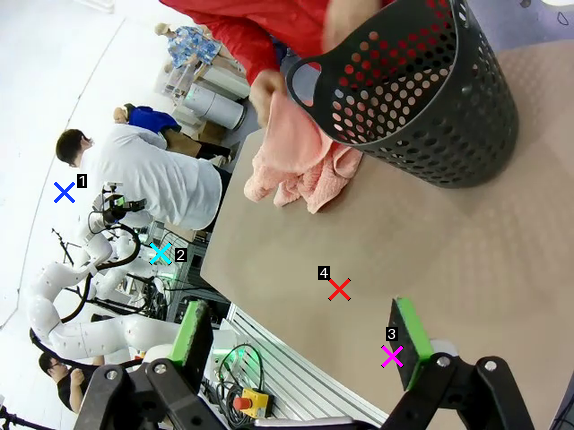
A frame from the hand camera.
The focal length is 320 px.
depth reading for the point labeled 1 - 308 cm.
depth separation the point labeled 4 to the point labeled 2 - 208 cm.
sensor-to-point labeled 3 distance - 43 cm.
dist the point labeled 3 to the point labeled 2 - 256 cm.
